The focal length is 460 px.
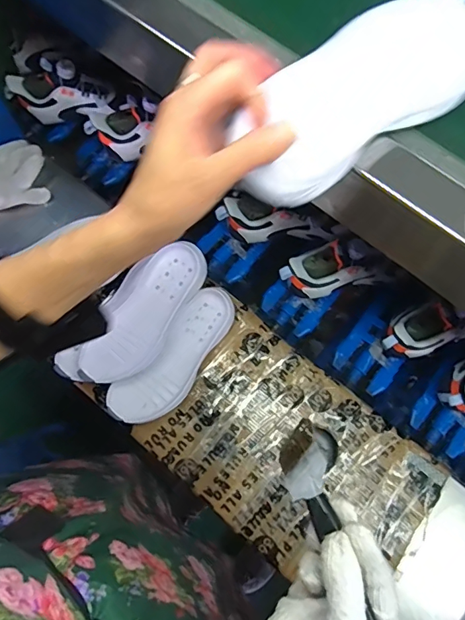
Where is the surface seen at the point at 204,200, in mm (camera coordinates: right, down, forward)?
(-16, -65, 272)

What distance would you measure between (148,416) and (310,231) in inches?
14.55

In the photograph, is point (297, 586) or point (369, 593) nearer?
point (369, 593)

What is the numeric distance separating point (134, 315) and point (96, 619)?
370 mm

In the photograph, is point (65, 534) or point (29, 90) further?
point (29, 90)

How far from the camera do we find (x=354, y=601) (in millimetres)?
302

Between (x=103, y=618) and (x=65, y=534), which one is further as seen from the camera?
(x=65, y=534)

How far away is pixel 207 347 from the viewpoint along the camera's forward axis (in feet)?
2.176

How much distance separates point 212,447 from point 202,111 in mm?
475

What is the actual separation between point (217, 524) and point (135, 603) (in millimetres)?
910

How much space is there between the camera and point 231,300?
684 millimetres

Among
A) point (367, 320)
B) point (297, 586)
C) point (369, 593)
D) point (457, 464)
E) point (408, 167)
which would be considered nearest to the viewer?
point (369, 593)

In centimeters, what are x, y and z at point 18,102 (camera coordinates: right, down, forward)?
(-35.7, -34.8, 77.9)

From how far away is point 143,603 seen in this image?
39.2cm

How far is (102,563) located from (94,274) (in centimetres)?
25.5

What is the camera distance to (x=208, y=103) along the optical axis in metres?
0.266

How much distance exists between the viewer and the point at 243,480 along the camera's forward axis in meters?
0.619

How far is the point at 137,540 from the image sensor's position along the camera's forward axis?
46.2cm

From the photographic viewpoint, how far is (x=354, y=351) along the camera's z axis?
707 millimetres

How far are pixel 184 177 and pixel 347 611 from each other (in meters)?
0.292

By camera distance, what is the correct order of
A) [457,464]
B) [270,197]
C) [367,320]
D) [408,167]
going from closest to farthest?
[270,197] < [408,167] < [367,320] < [457,464]

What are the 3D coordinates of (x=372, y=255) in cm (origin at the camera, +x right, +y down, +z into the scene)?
(20.4, -8.1, 66.6)

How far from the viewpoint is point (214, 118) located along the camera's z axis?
0.903 ft
